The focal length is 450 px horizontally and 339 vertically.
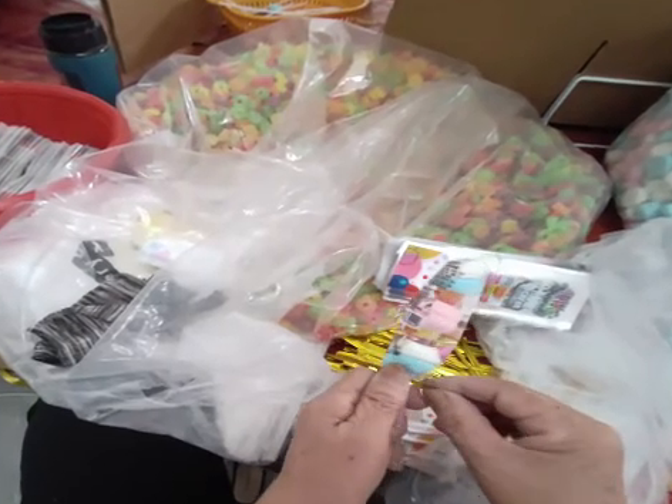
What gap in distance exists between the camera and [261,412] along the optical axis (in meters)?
0.270

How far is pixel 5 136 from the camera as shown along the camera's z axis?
476 millimetres

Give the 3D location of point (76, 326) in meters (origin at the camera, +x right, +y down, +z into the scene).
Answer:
(-0.182, 0.067, 0.282)

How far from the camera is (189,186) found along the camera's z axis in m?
0.388

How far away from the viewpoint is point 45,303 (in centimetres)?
30.1

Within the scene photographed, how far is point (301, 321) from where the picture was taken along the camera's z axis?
353mm

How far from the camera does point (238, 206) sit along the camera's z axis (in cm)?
38.2

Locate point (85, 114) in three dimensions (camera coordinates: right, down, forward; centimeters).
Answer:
(-26.9, -19.0, 49.1)

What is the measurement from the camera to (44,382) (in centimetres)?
25.3

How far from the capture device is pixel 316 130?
0.518m

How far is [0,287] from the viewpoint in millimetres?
288

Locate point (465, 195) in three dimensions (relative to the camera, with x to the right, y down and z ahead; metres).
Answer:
(0.126, -0.070, 0.503)
